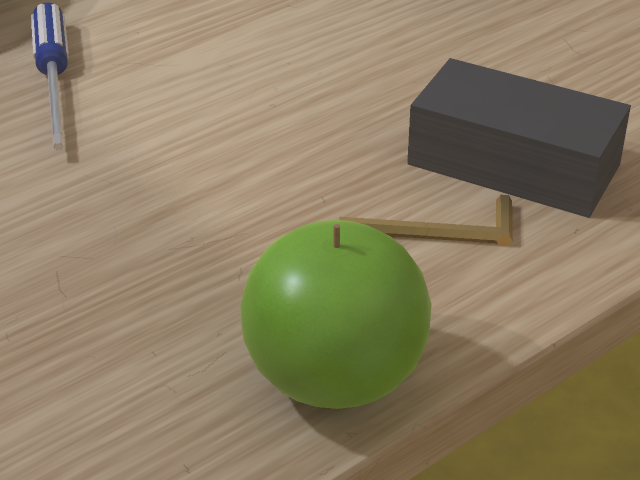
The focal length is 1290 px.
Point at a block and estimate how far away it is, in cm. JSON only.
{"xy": [518, 136], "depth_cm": 63.5}
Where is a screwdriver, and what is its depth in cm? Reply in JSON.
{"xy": [51, 57], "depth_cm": 73.4}
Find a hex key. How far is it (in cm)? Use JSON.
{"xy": [450, 230], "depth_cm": 62.6}
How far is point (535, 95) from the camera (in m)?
0.663
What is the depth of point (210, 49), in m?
0.769
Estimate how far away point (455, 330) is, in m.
0.581
